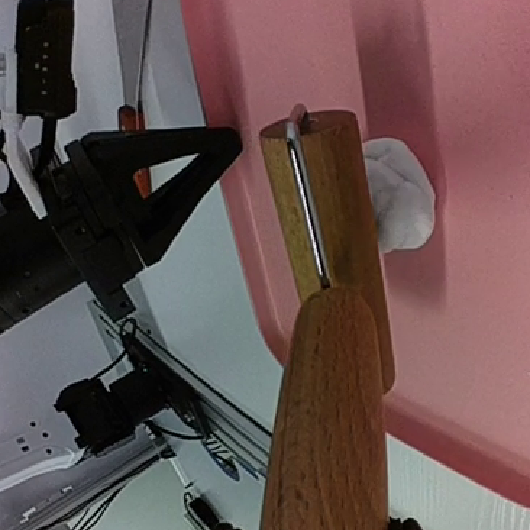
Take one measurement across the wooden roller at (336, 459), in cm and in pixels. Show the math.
Physical span ~ 2.4 cm
Opposite edges: (272, 458), (386, 461)
Span in the image = sqrt((386 - 272)**2 + (461 - 458)**2) = 114 px
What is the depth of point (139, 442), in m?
0.839
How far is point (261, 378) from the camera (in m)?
0.397
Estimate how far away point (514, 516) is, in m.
0.235
